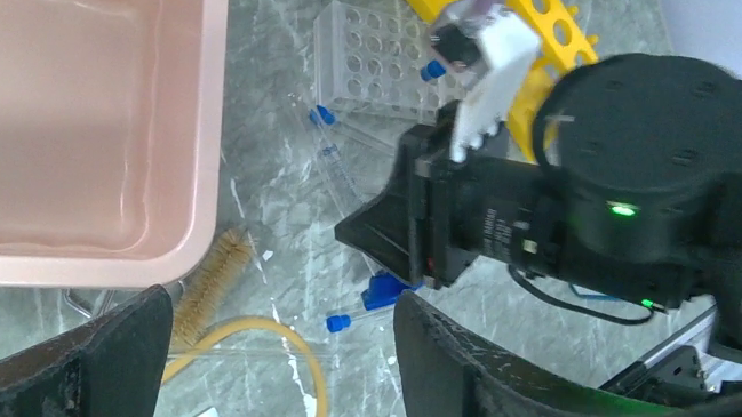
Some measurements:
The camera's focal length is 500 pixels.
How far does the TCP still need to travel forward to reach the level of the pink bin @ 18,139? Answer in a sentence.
Measured along the approach axis, the fingertips are short of the pink bin @ 18,139 by 16.4 cm.
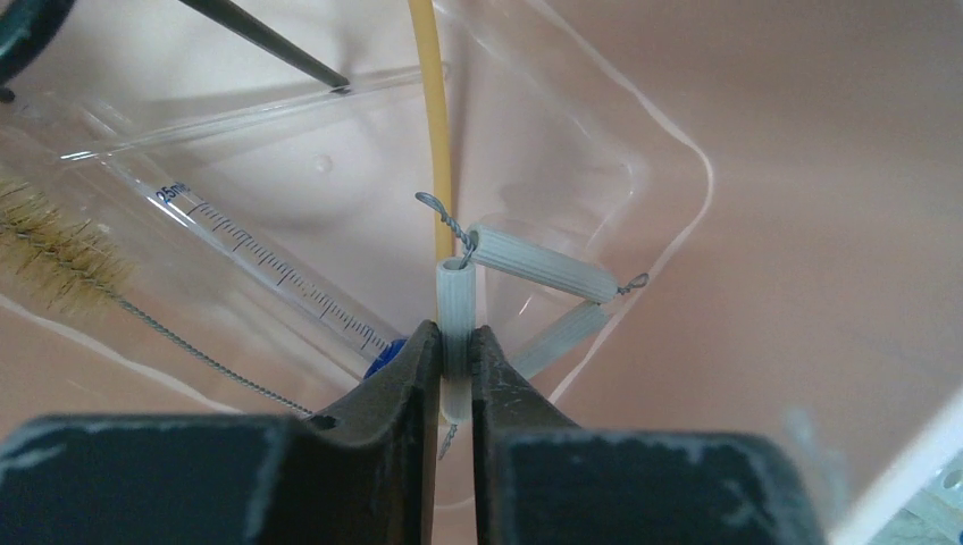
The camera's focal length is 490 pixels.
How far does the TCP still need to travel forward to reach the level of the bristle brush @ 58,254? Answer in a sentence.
Measured along the approach axis, the fingertips are short of the bristle brush @ 58,254 by 1.6 cm.
